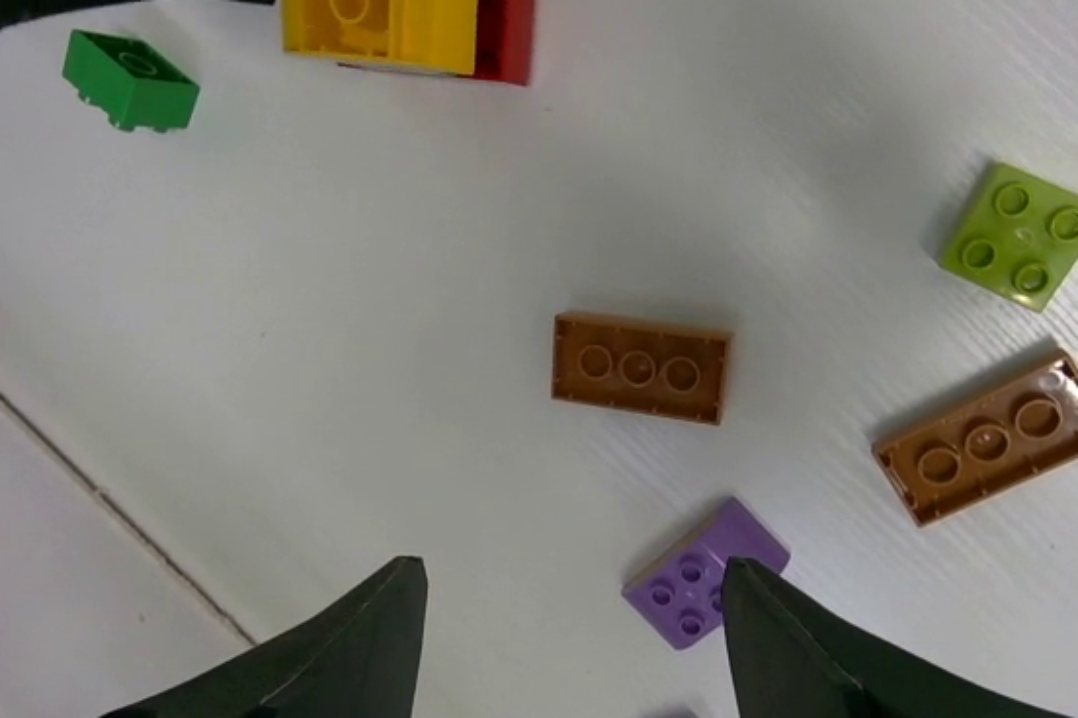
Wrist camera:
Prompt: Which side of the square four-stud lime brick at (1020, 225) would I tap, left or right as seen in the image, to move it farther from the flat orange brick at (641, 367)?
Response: left

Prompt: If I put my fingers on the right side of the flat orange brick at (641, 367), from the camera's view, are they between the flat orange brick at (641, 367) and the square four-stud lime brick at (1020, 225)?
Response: yes

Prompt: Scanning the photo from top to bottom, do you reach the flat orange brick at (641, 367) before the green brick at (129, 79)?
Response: no

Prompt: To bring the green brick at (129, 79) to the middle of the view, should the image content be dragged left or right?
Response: right

